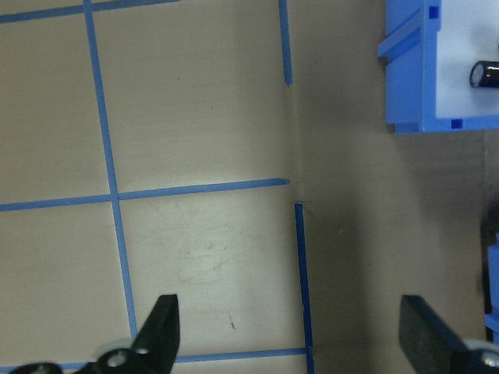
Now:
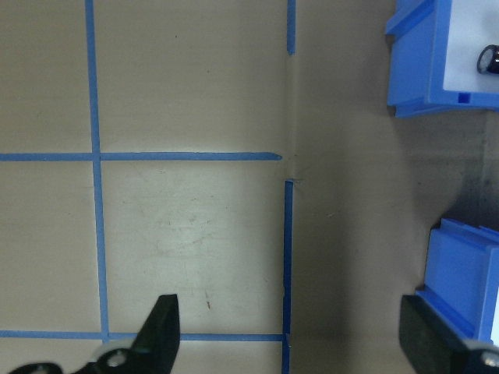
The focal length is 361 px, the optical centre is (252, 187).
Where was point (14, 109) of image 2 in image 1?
[34, 160]
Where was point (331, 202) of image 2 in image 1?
[341, 219]
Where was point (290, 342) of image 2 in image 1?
[313, 354]
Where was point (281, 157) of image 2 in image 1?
[288, 182]
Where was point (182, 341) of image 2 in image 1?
[212, 362]
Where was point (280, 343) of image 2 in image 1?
[304, 355]
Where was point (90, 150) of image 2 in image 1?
[108, 192]
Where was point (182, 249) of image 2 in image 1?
[203, 276]
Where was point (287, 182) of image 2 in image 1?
[296, 205]
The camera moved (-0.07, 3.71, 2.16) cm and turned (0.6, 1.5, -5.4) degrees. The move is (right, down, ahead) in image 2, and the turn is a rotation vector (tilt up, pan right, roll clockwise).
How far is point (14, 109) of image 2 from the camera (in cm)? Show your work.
Same point in image 1: (34, 160)
Lens distortion: small
Corrected for the turn = (34, 160) rotated by (-0.6, -1.5, 5.4) degrees = (25, 142)
Parallax in y = 142 − 109 = 33 px
Pixels from centre = 142 − 187 = -45 px
Depth = (focal length × move down − pixels from centre × move ahead) ÷ parallax = (361 × 3.71 − (-45) × 2.16) ÷ 33 = (1339.31 − (-97.2)) ÷ 33 = 1436.51 ÷ 33 = 43.5 cm
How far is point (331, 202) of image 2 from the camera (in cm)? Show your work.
Same point in image 1: (341, 219)
Lens distortion: small
Corrected for the turn = (341, 219) rotated by (-0.6, -1.5, 5.4) degrees = (328, 230)
Parallax in y = 230 − 202 = 28 px
Pixels from centre = 230 − 187 = 43 px
Depth = (focal length × move down − pixels from centre × move ahead) ÷ parallax = (361 × 3.71 − 43 × 2.16) ÷ 28 = (1339.31 − 92.88) ÷ 28 = 1246.43 ÷ 28 = 44.5 cm
